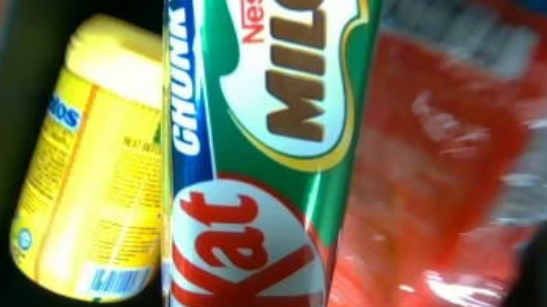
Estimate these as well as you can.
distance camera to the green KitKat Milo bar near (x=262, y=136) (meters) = 0.06
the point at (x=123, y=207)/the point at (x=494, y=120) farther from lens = point at (x=123, y=207)
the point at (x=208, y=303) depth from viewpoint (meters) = 0.07
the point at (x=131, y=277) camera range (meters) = 0.17
